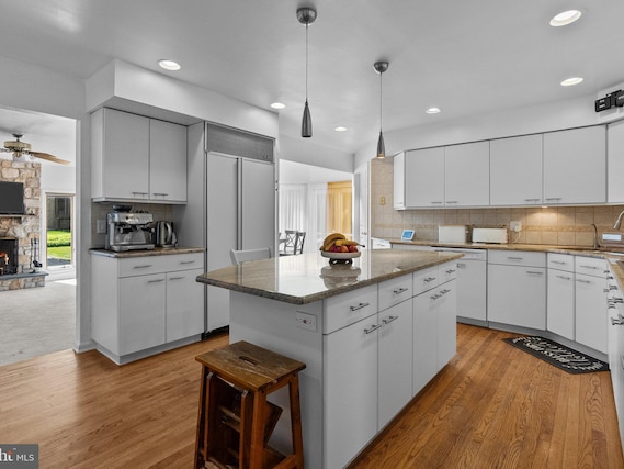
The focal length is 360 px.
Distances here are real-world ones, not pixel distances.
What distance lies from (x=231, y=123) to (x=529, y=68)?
271cm

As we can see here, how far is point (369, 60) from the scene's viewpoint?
9.01ft

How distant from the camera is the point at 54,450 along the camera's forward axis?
1.83 meters

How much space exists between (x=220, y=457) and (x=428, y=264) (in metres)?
1.55

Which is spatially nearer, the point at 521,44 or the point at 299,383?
the point at 299,383

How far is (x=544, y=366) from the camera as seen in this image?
2892 mm

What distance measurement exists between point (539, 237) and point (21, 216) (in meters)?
8.05

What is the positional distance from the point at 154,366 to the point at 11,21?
8.46ft

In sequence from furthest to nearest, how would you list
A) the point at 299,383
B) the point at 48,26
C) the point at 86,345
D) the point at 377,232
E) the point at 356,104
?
1. the point at 377,232
2. the point at 356,104
3. the point at 86,345
4. the point at 48,26
5. the point at 299,383

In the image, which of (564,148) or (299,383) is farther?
(564,148)

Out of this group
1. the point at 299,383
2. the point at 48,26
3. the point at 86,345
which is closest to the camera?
the point at 299,383

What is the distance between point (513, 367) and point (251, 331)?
7.53ft

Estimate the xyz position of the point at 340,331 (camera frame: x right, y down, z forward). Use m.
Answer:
(0.12, 0.42, 1.55)

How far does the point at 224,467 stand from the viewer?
1.48 metres

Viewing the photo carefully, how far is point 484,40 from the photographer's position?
2451mm

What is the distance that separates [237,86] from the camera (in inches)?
130

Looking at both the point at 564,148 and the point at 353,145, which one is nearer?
the point at 564,148

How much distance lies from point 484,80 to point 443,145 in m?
1.32

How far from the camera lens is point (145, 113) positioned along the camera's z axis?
10.5 feet

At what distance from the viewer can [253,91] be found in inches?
135

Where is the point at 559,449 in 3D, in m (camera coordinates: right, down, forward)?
(1.28, 1.11, 1.84)

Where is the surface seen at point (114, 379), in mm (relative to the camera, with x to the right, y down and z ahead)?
(-1471, 1078, 2656)

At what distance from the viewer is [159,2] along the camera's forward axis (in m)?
2.04
